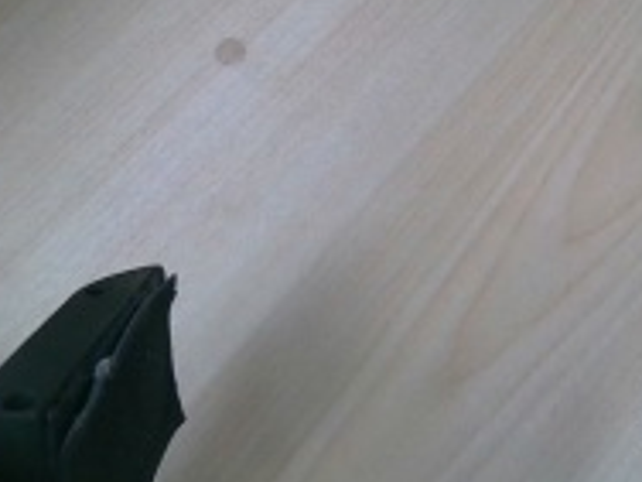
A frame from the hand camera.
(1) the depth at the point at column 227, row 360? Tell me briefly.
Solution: The camera is 0.147 metres from the point at column 227, row 360.
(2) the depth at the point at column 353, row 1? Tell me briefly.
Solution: The camera is 0.163 metres from the point at column 353, row 1.
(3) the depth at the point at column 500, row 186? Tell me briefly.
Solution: The camera is 0.159 metres from the point at column 500, row 186.
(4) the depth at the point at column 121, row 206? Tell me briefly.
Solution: The camera is 0.151 metres from the point at column 121, row 206.
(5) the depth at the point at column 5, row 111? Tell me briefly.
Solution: The camera is 0.152 metres from the point at column 5, row 111.
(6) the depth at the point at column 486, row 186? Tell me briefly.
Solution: The camera is 0.158 metres from the point at column 486, row 186.
